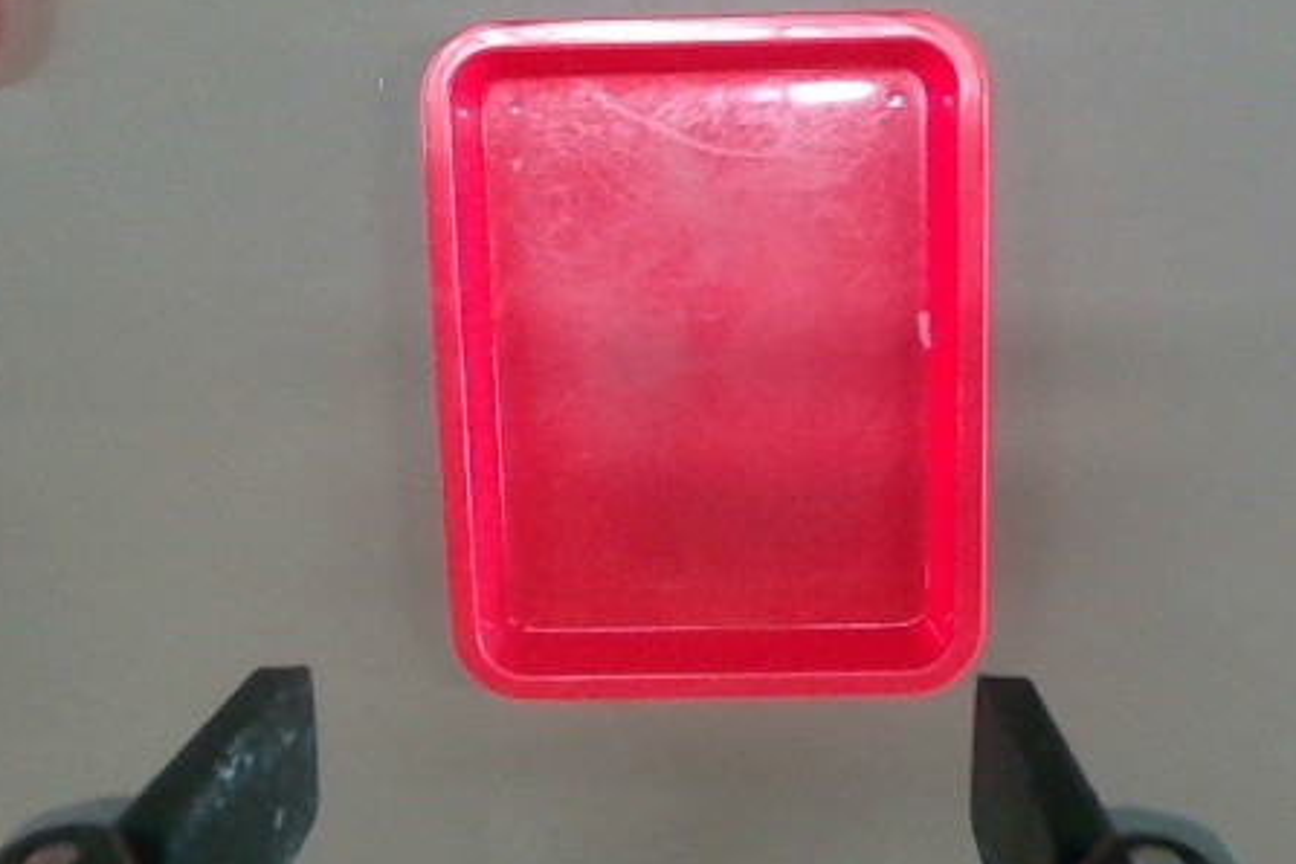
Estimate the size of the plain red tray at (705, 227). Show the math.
Real span ≈ 33.2 cm
Opposite edges: (702, 17), (720, 692)
Span in pixels = √((720 − 702)² + (692 − 17)²) = 675 px
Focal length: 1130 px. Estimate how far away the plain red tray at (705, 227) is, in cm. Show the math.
Depth = focal length × real span ÷ span in pixels = 1130 × 33.2 ÷ 675 = 55.6 cm
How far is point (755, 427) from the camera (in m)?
0.574
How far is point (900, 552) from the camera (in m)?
0.580
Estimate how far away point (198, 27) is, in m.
0.556
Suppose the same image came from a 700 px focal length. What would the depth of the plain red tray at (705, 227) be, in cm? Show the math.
Depth = focal length × real span ÷ span in pixels = 700 × 33.2 ÷ 675 = 34.4 cm
